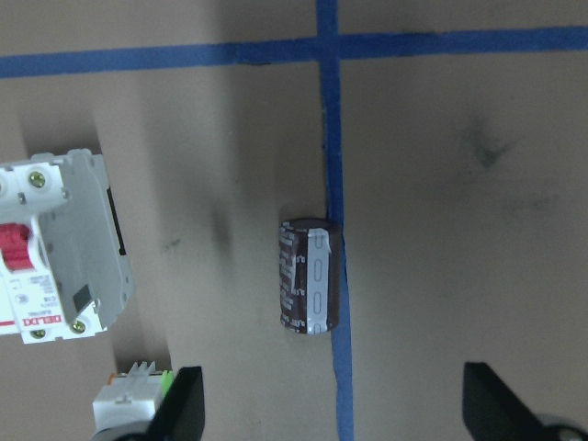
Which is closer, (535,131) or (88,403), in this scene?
(535,131)

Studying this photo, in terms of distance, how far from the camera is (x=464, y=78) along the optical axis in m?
0.203

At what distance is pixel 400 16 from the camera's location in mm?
195

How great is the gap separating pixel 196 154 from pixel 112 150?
0.040 meters

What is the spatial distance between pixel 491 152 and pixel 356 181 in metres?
0.069

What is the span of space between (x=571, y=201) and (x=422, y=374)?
0.124 meters

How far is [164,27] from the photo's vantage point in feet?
0.635

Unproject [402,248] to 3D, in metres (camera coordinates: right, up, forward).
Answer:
(0.055, -0.015, 0.224)

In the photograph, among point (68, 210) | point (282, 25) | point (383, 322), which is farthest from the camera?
point (383, 322)

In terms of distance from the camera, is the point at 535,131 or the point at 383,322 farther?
the point at 383,322

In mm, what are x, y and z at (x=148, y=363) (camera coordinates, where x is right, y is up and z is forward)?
(-84, -81, 238)

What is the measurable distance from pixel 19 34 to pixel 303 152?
0.140 m

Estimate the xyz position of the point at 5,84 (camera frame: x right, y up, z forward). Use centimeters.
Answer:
(-13.6, 6.3, 19.7)

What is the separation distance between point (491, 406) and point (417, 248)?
0.357 ft

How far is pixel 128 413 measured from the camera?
0.679ft

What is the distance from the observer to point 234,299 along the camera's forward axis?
22.9 cm

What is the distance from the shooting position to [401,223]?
0.221 m

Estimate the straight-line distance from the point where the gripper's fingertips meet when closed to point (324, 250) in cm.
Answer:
5.6

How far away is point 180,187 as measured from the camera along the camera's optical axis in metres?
0.213

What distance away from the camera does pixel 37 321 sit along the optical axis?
164 millimetres

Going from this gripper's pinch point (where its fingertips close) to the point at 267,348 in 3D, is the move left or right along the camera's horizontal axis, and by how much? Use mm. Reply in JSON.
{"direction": "left", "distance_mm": 29}

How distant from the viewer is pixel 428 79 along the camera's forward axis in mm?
203

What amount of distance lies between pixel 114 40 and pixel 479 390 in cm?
20.5

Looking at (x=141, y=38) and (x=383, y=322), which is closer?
(x=141, y=38)

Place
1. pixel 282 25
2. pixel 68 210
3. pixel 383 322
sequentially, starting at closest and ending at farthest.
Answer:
pixel 68 210
pixel 282 25
pixel 383 322

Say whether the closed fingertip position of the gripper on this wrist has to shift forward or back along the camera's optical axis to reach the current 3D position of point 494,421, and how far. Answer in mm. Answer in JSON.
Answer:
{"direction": "back", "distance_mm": 39}

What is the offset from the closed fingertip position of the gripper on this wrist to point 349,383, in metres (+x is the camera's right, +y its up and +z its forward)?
(0.018, -0.036, 0.084)
